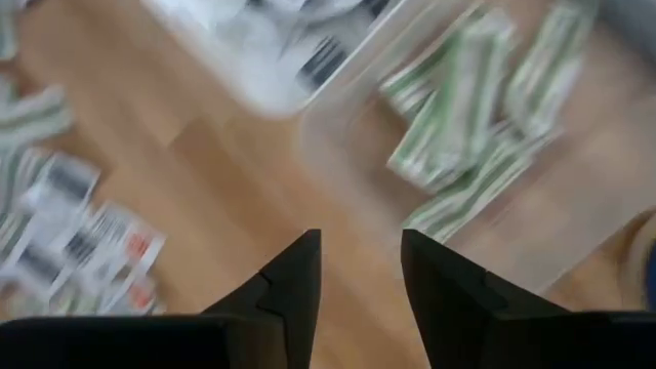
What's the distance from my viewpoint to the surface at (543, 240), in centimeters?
around 22.2 cm
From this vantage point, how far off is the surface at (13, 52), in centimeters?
around 26.3 cm
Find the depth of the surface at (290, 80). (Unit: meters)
around 0.229 m
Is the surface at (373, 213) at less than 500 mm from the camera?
yes
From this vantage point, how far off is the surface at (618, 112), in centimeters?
around 20.8 cm
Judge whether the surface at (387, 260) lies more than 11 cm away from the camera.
yes
